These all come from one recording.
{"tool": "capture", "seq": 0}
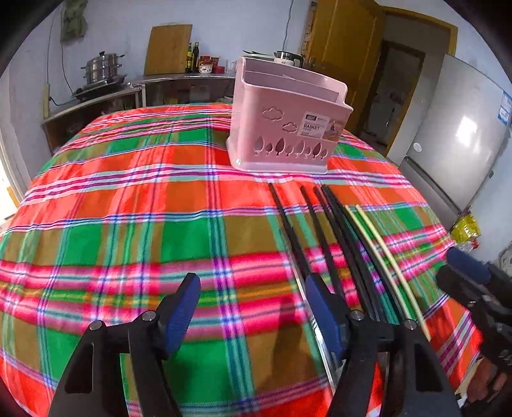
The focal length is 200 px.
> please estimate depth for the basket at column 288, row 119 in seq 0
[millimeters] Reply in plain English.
About 202mm.
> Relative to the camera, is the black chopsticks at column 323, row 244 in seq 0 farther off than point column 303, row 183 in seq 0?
No
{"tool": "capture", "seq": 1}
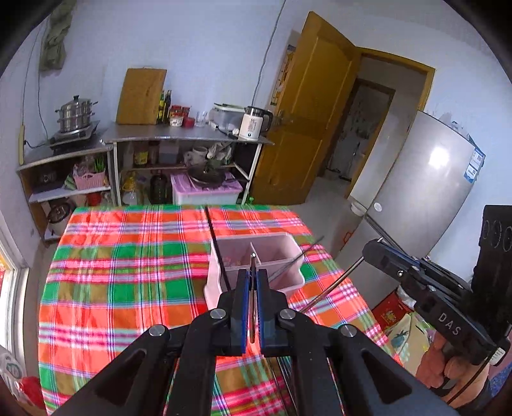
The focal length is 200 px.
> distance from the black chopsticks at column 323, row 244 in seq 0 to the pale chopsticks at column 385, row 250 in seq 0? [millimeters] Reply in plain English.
Estimated: 84mm.
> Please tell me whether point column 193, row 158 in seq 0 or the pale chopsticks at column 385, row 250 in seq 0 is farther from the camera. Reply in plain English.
Point column 193, row 158 in seq 0 sits farther back.
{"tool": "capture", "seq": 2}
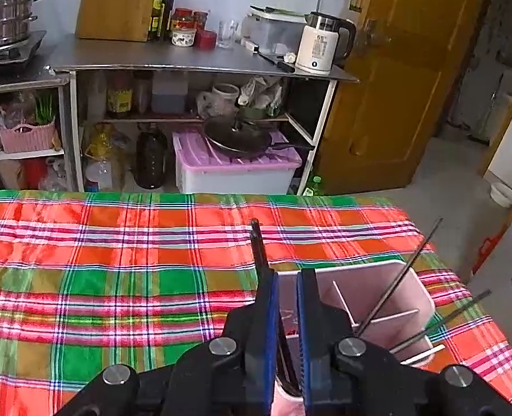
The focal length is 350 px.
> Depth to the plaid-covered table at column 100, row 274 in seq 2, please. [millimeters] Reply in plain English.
That's 388mm.
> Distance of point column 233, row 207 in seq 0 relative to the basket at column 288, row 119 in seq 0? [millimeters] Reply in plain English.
Approximately 121mm.
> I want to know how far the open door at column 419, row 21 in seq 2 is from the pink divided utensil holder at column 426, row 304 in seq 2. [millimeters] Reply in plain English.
Close to 1597mm.
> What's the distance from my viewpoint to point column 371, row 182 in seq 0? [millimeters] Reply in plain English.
Looks like 287mm.
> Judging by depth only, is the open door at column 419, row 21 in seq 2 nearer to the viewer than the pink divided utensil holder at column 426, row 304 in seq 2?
No
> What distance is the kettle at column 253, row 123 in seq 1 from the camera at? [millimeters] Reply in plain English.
Its depth is about 1230mm.
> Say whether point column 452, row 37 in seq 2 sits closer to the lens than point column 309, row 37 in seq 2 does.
No
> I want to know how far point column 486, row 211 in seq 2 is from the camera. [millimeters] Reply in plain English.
Roughly 2149mm.
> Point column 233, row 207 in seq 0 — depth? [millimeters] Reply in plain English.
194mm from the camera.
